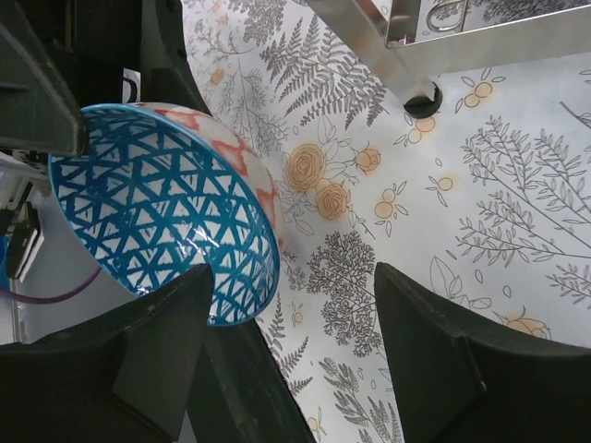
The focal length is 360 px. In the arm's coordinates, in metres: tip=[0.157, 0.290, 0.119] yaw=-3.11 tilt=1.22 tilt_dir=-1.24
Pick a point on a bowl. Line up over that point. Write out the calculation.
Bowl: pixel (157, 205)
Going straight down, the gripper lands at: (292, 272)
Gap right in the picture ≈ -0.088 m
Gap up in the picture ≈ 0.043 m
Picture right, in the arm's axes = (cos(yaw), sin(yaw)) = (cos(-3.11), sin(-3.11)) = (-1.000, -0.032)
Picture up, in the arm's axes = (-sin(yaw), cos(yaw)) = (0.032, -1.000)
Move = gap right × picture right + gap up × picture up = -0.088 × (-1.000, -0.032) + 0.043 × (0.032, -1.000) = (0.089, -0.040) m
Target = tip + move = (0.157, 0.290) + (0.089, -0.040) = (0.246, 0.250) m
Distance to move = √(0.089² + (-0.040)²) = 0.098 m
Lined up before moving (within 0.02 m)? 0.098 ≥ 0.02, so no
